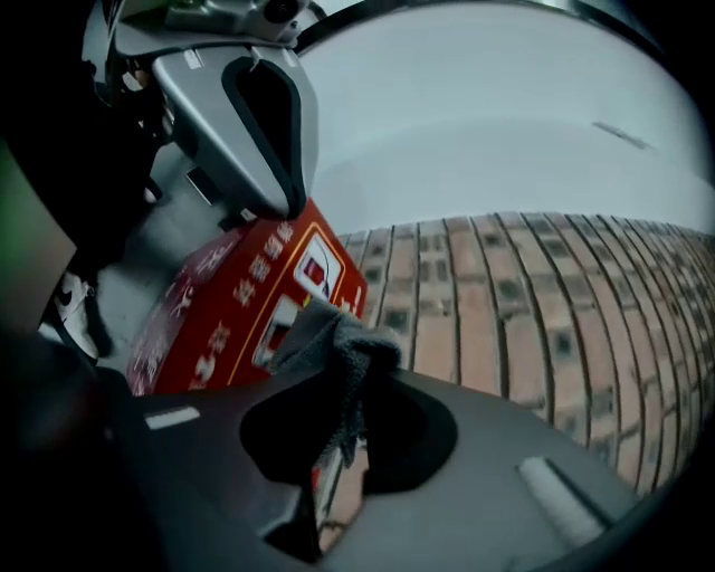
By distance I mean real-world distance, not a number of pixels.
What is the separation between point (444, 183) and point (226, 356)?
431 millimetres

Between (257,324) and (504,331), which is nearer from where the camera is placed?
(257,324)

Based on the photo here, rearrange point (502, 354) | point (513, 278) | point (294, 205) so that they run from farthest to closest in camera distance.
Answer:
point (513, 278), point (502, 354), point (294, 205)

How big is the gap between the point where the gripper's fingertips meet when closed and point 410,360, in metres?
0.142

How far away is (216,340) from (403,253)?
326 millimetres

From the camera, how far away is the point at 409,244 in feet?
1.135

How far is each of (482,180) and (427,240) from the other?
0.583 feet

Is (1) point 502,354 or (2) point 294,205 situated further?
(1) point 502,354

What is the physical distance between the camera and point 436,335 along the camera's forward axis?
21.5 centimetres

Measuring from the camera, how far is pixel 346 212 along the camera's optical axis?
42.1 cm

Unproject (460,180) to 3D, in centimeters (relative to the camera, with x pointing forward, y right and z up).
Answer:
(29.0, 21.9, 20.7)

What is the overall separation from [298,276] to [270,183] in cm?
10.1

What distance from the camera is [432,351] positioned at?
8.04 inches

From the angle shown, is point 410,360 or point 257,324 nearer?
point 257,324

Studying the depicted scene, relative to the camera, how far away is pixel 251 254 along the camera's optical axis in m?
0.117

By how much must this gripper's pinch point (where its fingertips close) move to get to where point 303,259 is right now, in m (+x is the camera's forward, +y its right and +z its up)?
(0.061, -0.046, 0.073)

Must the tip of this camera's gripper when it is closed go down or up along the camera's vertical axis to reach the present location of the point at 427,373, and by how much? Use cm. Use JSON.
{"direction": "down", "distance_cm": 6.6}

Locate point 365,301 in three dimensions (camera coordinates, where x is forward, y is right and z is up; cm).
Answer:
(30.1, 1.9, -3.8)

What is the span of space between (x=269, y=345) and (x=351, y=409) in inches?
3.25

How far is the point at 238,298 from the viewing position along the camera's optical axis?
106 millimetres

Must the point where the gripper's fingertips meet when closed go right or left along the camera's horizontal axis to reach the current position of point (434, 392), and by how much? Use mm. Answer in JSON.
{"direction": "right", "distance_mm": 38}

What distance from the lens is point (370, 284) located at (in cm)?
32.1

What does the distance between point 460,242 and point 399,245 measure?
12.5cm

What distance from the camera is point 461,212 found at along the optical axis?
0.330 meters

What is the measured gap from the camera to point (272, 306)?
0.431ft

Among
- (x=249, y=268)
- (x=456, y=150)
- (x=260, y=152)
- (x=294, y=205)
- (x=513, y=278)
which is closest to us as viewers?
(x=260, y=152)

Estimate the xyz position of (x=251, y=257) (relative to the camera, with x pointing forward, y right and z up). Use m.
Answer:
(0.117, -0.079, 0.017)
